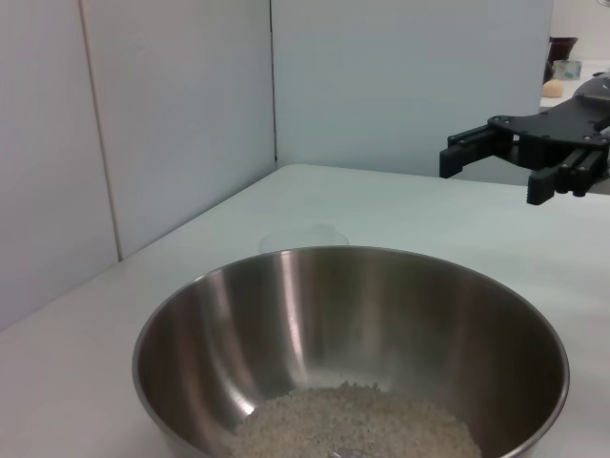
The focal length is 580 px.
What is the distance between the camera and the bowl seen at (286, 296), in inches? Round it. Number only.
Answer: 16
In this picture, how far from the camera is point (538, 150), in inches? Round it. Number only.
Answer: 15
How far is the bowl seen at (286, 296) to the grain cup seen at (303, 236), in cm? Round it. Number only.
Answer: 25
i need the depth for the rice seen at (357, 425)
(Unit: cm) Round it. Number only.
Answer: 36
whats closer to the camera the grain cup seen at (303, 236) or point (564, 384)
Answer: point (564, 384)
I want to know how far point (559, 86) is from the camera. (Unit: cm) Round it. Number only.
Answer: 161
